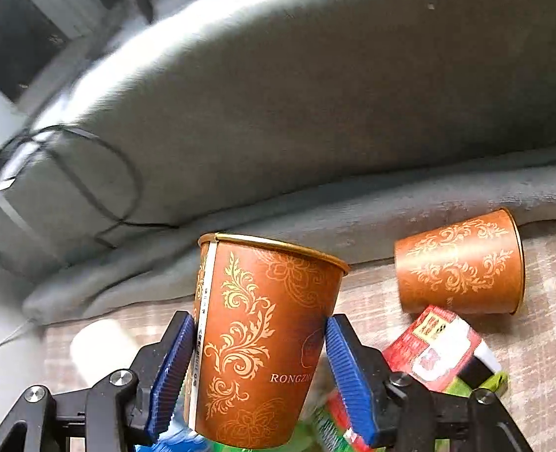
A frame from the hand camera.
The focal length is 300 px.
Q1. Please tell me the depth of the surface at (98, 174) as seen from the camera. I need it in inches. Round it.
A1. Roughly 7 inches.

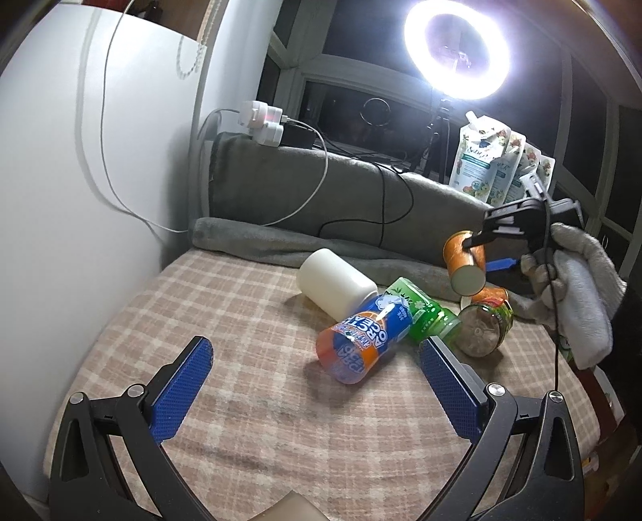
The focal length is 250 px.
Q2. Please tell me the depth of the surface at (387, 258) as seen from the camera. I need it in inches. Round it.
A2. Roughly 17 inches.

